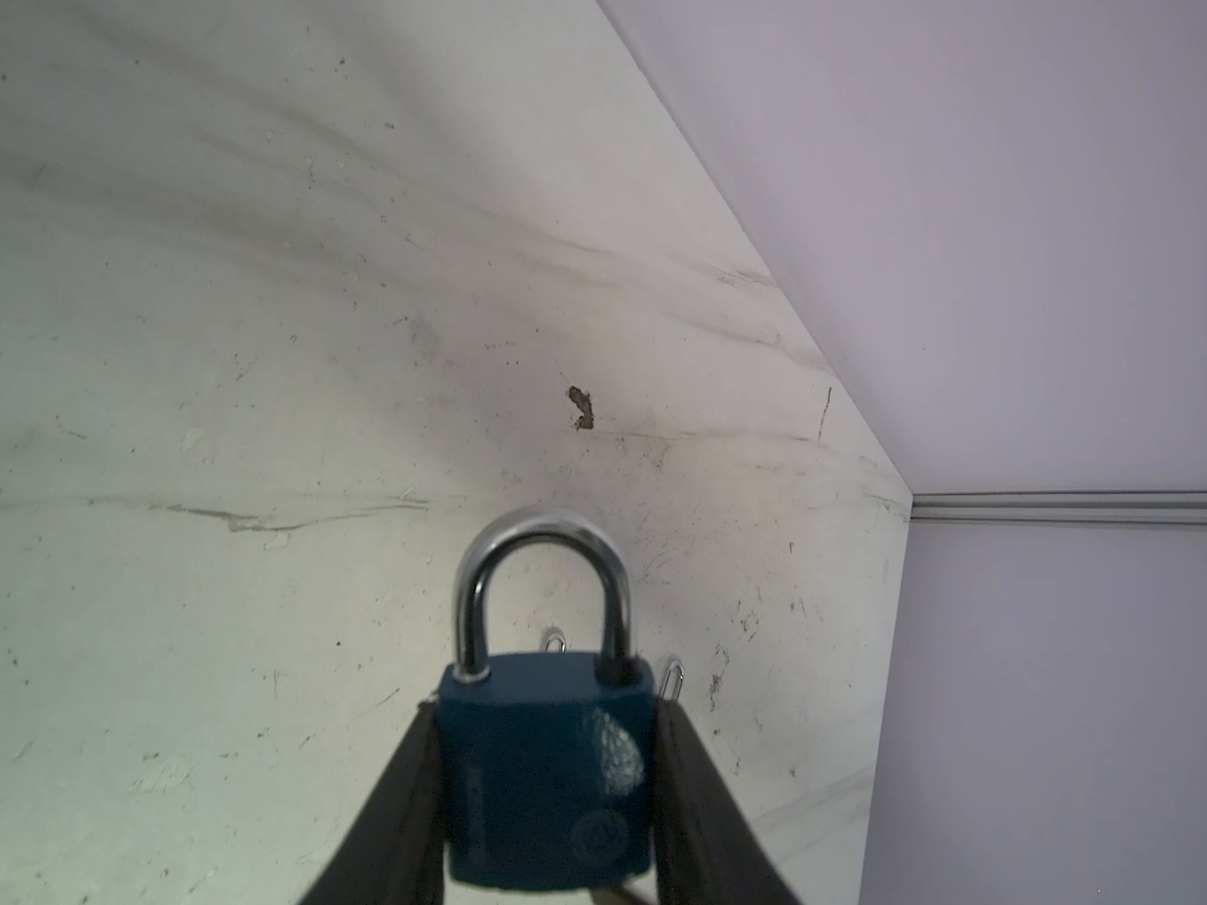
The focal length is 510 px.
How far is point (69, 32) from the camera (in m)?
0.207
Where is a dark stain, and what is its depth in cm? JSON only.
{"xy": [577, 394], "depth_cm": 36.1}
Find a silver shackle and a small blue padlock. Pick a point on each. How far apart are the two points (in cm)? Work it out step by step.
Silver shackle: at (532, 526), depth ≈ 8.6 cm
Small blue padlock: at (547, 721), depth ≈ 8.3 cm
Difference in the image plane ≈ 3.0 cm
Depth difference = 8.6 - 8.3 = 0.3 cm
Straight-line distance = √(difference in the image plane² + depth difference²) = √(3.0² + 0.3²) = 3.0 cm
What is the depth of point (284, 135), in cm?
25.5
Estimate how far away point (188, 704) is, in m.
0.215
